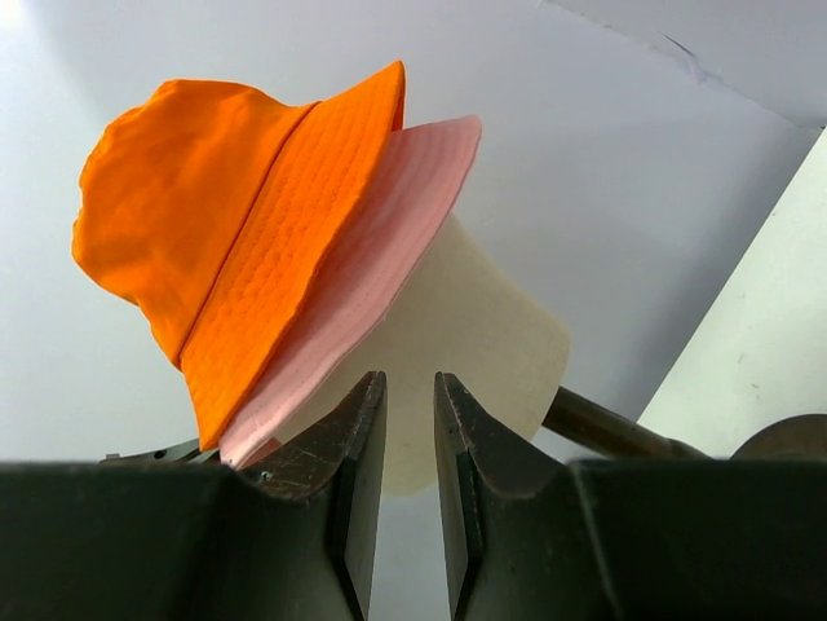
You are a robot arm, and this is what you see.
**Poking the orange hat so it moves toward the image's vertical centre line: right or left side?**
left

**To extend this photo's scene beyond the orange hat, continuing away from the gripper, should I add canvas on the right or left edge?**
left

